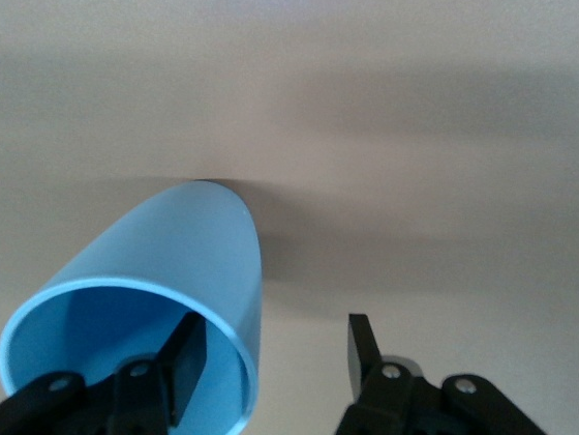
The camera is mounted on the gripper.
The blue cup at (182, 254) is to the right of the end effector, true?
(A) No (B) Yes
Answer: A
